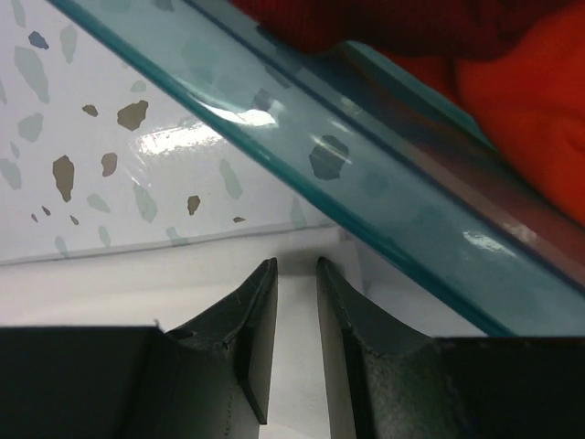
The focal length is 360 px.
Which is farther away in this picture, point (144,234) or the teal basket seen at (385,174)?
Point (144,234) is further away.

